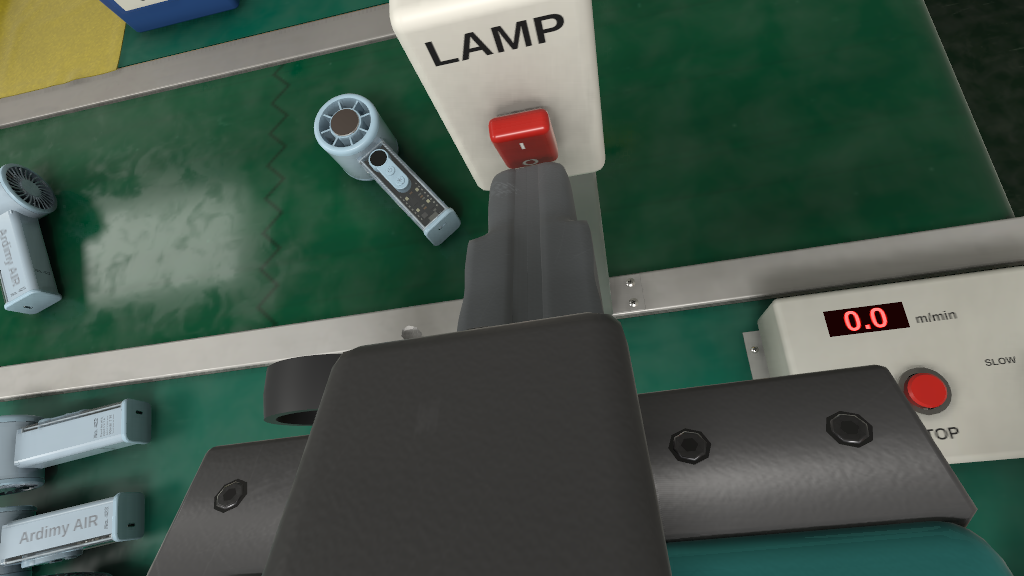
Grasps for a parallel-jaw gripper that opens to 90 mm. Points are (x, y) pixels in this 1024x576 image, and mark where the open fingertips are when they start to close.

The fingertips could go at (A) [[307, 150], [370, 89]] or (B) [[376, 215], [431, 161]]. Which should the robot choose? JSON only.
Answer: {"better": "B", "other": "slips"}

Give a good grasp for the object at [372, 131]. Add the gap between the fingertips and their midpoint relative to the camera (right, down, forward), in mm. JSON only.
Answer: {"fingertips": [[370, 192], [411, 153]], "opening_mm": 53, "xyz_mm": [-114, -108, 526]}

